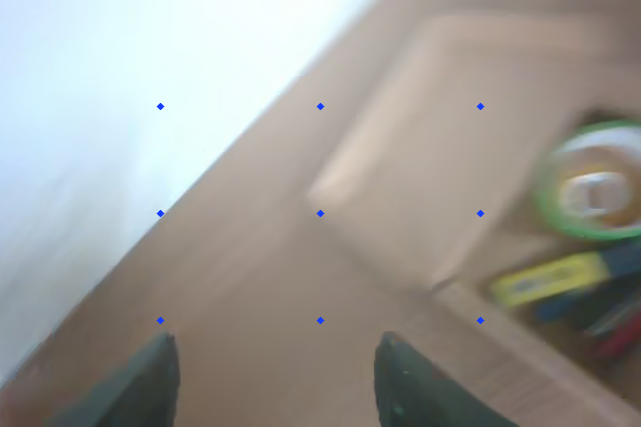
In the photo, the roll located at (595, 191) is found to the right of the gripper.
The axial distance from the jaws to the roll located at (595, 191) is 22.9 cm.
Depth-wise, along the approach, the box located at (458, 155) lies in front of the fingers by 24.0 cm.
